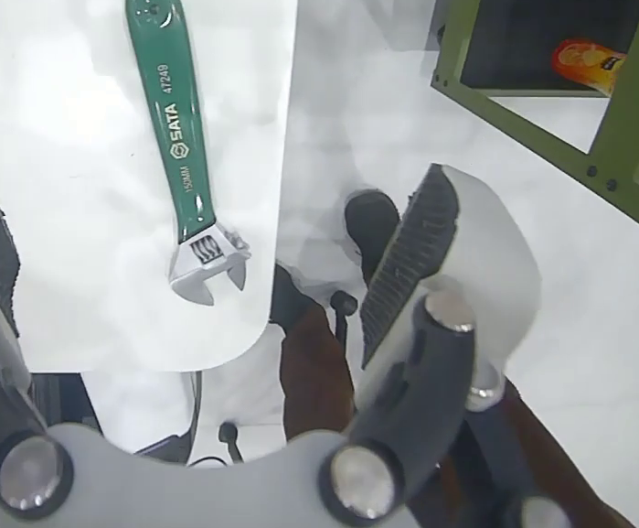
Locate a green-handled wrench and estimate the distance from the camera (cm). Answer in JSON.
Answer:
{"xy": [175, 141], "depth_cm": 16.3}

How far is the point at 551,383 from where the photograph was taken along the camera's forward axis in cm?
154.2

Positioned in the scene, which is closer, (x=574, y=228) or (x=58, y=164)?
(x=58, y=164)

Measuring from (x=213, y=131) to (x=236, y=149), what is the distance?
0.013 m

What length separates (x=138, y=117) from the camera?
162 mm

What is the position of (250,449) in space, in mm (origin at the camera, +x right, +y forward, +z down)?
(-214, 1398, 551)

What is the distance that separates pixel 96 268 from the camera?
207 mm

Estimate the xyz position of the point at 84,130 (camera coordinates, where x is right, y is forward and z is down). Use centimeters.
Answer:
(-9.7, 16.0, -5.3)

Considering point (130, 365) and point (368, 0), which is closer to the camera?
point (130, 365)

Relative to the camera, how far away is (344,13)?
722 mm

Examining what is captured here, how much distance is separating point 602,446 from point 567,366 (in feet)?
1.832

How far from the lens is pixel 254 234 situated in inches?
8.30

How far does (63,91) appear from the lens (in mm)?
148

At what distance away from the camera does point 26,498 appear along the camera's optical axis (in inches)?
2.12

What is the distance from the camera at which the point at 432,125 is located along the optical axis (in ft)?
2.968

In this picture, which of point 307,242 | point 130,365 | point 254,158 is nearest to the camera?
point 254,158

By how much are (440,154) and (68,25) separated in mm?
894

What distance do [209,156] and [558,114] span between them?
94.3 centimetres
